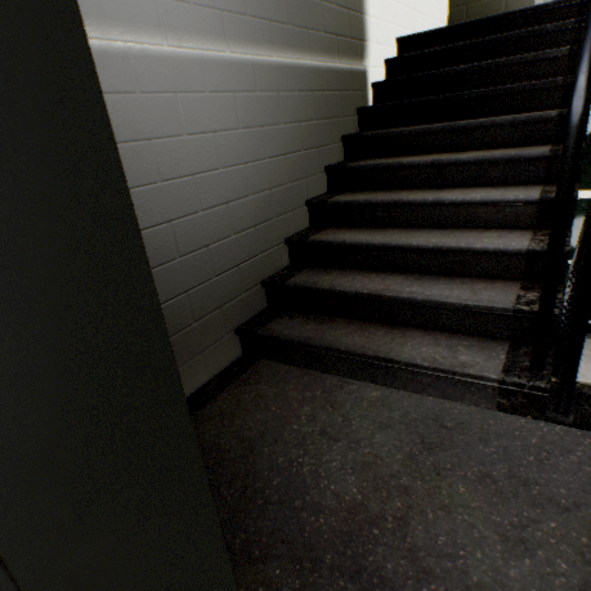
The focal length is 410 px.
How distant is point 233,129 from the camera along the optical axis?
7.04 ft

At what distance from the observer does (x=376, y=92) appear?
3507 millimetres

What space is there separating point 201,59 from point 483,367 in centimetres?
182

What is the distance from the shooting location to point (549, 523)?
3.92 ft

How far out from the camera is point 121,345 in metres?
0.70

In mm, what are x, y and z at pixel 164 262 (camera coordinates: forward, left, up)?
(1833, 584, 142)

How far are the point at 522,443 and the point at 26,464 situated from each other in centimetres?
156

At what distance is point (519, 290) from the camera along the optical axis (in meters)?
1.93

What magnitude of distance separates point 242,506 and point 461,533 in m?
0.70

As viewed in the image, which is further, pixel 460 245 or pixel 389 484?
pixel 460 245

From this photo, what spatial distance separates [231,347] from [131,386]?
1.56m

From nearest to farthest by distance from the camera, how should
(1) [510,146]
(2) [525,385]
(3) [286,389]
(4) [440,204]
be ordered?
(2) [525,385]
(3) [286,389]
(4) [440,204]
(1) [510,146]

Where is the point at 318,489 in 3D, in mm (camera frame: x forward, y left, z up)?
(1396, -81, -683)

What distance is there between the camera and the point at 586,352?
5092 mm

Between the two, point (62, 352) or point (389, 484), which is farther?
point (389, 484)

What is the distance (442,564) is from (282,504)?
1.70ft

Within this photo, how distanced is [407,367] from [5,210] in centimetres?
158

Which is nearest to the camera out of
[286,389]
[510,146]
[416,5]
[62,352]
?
[62,352]

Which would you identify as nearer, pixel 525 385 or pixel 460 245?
pixel 525 385

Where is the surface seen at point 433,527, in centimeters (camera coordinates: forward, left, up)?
(122, -42, -71)

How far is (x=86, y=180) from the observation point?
2.05 ft

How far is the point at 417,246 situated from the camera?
2.20 meters

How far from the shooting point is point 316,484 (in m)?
1.42
